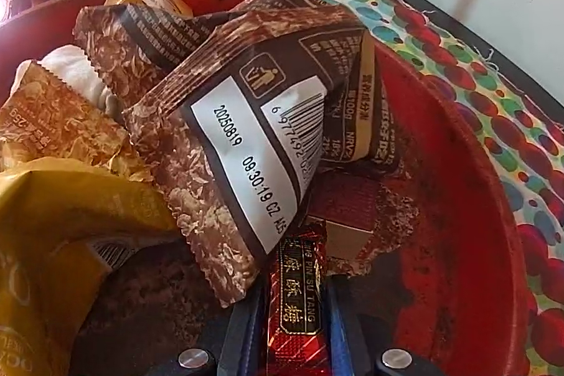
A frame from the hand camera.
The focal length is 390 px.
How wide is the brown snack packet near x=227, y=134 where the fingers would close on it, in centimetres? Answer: 5.4 cm
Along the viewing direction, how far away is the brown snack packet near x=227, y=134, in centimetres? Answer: 10.3 cm
